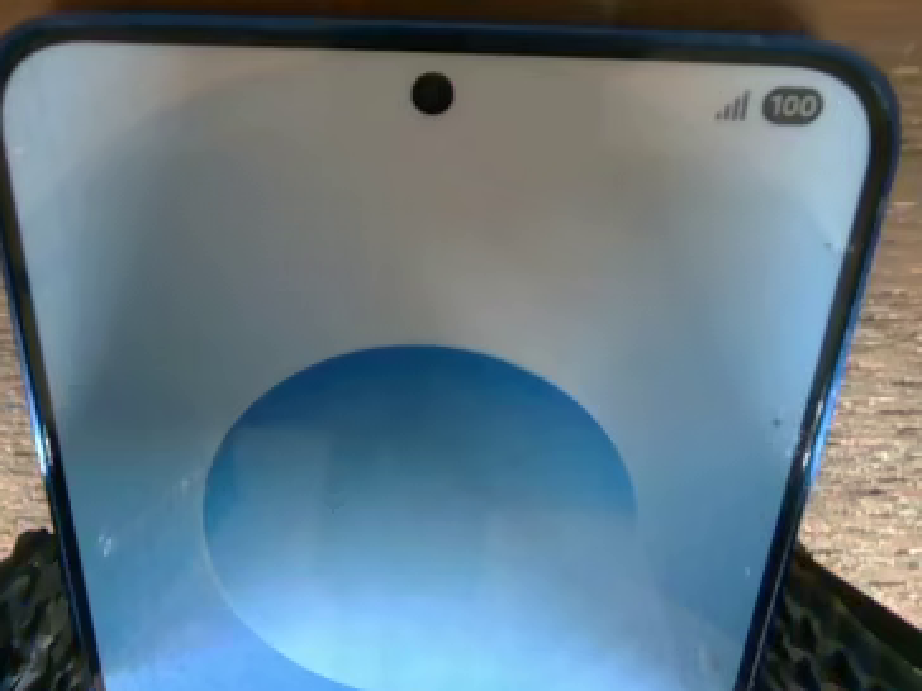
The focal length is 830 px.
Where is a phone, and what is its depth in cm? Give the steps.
Position in the image: (439, 267)
Edge pixels: (29, 382), (837, 382)
Span in the image = 837 - 29 = 808 px
Real span ≈ 7.1 cm
Depth = focal length · real span / span in the image = 830 · 7.1 / 808 = 7.3 cm
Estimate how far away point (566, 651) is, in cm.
8.5
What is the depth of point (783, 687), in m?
0.09
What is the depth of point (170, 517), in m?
0.08
